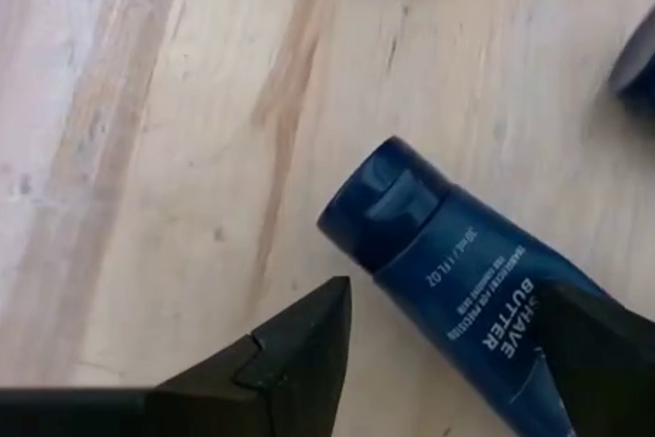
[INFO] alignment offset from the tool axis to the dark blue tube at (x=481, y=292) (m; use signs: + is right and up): [0.006, 0.010]
